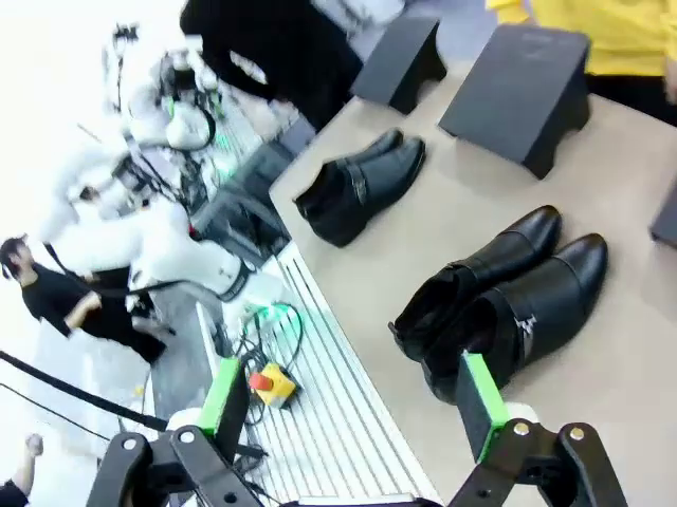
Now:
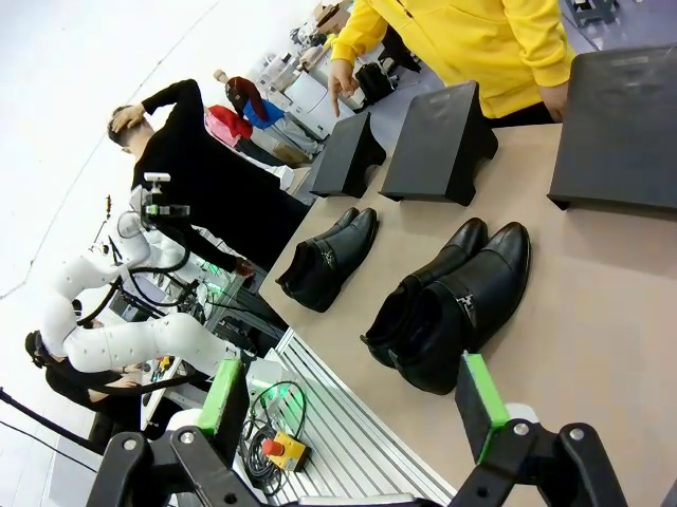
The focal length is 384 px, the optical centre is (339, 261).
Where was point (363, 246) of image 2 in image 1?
[402, 182]
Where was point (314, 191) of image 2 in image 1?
[353, 95]
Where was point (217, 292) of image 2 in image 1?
[224, 175]
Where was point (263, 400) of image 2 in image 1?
[258, 319]
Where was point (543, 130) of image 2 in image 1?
[651, 124]
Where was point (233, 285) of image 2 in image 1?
[243, 168]
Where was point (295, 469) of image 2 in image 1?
[281, 407]
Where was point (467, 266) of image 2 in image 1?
[536, 277]
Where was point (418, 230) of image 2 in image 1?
[473, 186]
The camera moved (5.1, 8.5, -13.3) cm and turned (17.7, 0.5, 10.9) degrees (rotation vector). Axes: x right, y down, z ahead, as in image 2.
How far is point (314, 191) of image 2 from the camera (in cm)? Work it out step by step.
Same point in image 1: (353, 95)
Lens distortion: too large to triangulate
Estimated depth ≈ 115.3 cm
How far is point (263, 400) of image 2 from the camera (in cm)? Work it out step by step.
Same point in image 1: (258, 319)
Lens distortion: too large to triangulate
Estimated depth ≈ 104.8 cm
